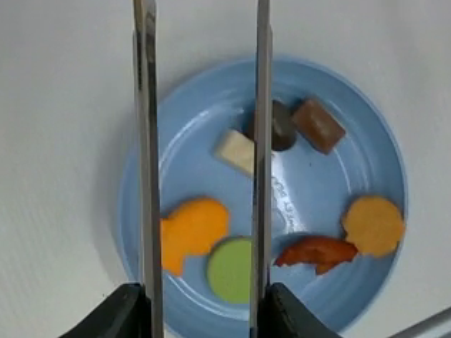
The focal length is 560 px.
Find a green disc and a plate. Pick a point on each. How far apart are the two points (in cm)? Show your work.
Green disc: at (231, 267), depth ≈ 37.3 cm
Plate: at (377, 154), depth ≈ 38.3 cm
Gap in the image plane ≈ 12.7 cm
Depth gap = 38.3 - 37.3 = 1.0 cm
Total distance = √(gap in the image plane² + depth gap²) = √(12.7² + 1.0²) = 12.7 cm
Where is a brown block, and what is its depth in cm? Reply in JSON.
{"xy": [317, 124], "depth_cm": 36.3}
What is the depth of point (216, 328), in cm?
37.8
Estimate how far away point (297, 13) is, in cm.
37.3
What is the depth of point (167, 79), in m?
0.36
